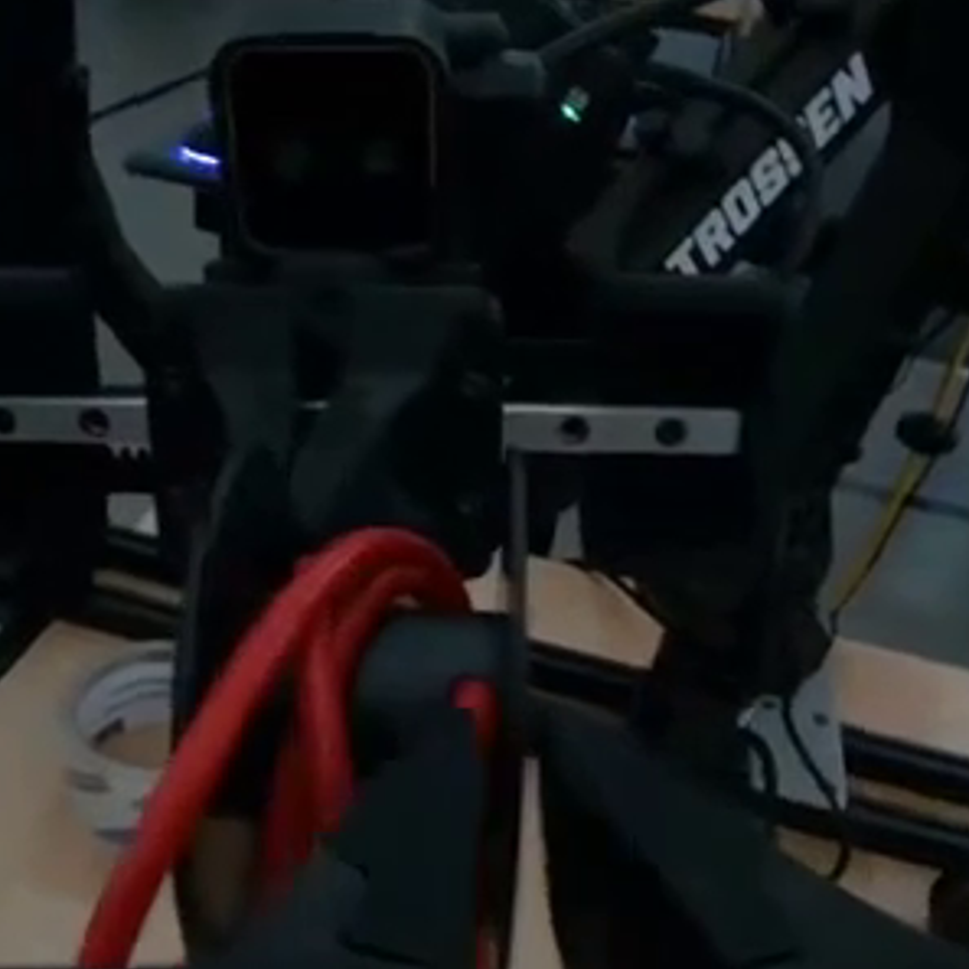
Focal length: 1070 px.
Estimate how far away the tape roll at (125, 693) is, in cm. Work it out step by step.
Real size ≈ 9.3 cm
Opposite edges: (109, 839), (125, 650)
Size in pixels = sqrt((125 - 109)^2 + (839 - 650)^2) = 190 px
Distance = focal length * real size / size in pixels = 1070 * 9.3 / 190 = 52.4 cm
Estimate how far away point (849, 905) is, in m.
0.07
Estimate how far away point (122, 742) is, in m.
0.53
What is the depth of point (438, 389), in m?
0.20
